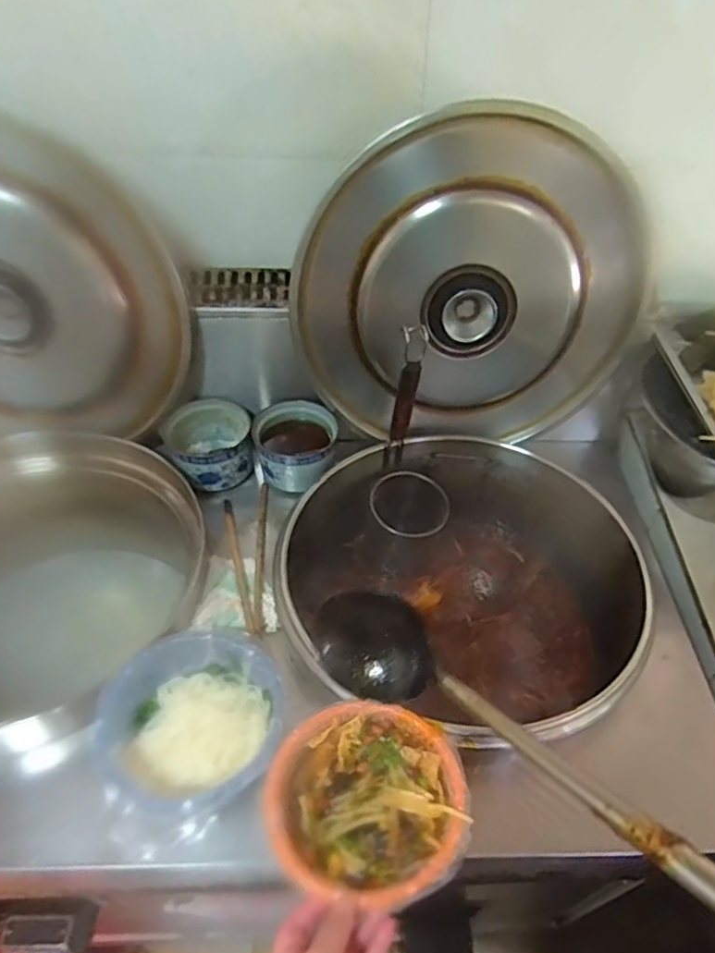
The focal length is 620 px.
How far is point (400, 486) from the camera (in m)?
0.803
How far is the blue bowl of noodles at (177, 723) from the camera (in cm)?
64.0
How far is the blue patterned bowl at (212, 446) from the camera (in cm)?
89.7
